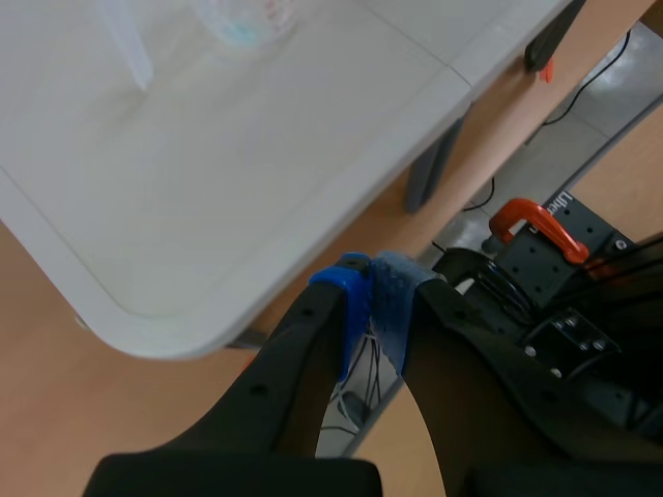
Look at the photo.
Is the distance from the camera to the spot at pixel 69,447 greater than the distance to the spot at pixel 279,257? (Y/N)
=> Y
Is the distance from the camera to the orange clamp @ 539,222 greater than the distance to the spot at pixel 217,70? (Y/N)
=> Y
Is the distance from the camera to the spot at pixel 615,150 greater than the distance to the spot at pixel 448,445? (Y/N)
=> Y
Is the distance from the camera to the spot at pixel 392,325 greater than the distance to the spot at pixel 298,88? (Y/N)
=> N
